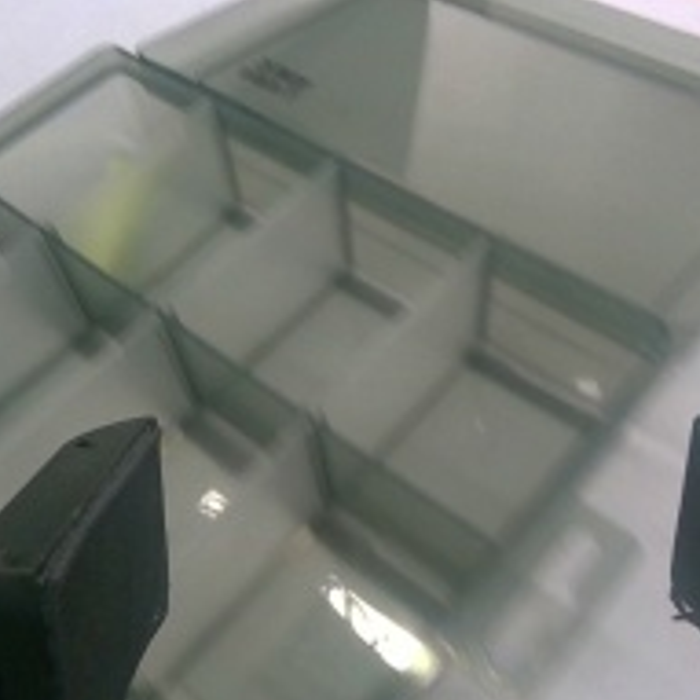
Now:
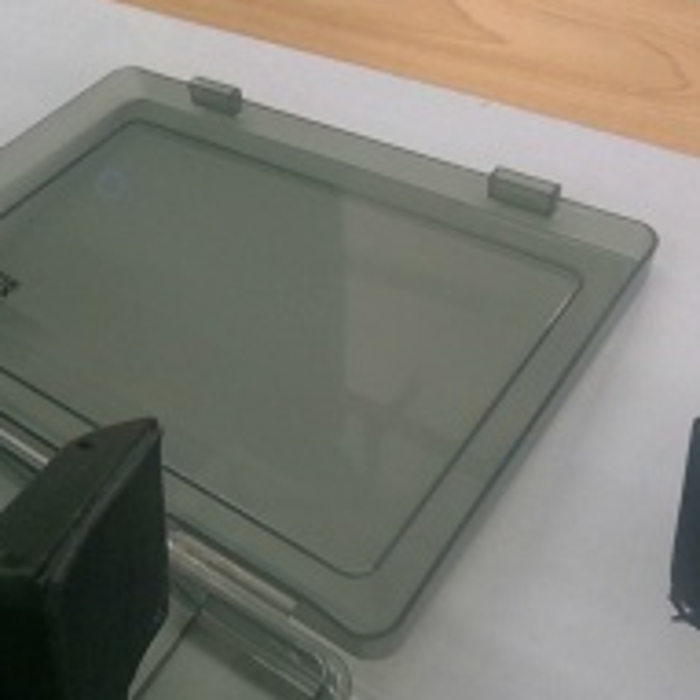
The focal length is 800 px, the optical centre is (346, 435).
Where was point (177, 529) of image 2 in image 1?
[454, 288]
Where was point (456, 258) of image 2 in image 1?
[693, 115]
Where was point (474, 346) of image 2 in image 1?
out of view
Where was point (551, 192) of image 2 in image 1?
out of view
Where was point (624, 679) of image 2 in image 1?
out of view
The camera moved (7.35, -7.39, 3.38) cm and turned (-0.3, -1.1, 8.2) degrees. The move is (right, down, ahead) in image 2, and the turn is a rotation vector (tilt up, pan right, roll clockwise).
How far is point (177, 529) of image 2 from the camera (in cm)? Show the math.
Same point in image 1: (454, 288)
Lens distortion: small
Corrected for the turn = (454, 288) rotated by (0.3, 1.1, -8.2) degrees = (447, 268)
Parallax in x = 447 − 177 = 270 px
Pixels from centre = 447 − 346 = 101 px
Depth = (focal length × move right − pixels from centre × move ahead) ÷ parallax = (800 × 7.35 − 101 × 3.38) ÷ 270 = (5880 − 341.38) ÷ 270 = 5538.62 ÷ 270 = 20.5 cm
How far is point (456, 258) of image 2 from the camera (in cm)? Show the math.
Same point in image 1: (693, 115)
Lens distortion: small
Corrected for the turn = (693, 115) rotated by (0.3, 1.1, -8.2) degrees = (662, 60)
Parallax in x = 662 − 456 = 206 px
Pixels from centre = 662 − 346 = 316 px
Depth = (focal length × move right − pixels from centre × move ahead) ÷ parallax = (800 × 7.35 − 316 × 3.38) ÷ 206 = (5880 − 1068.08) ÷ 206 = 4811.92 ÷ 206 = 23.4 cm
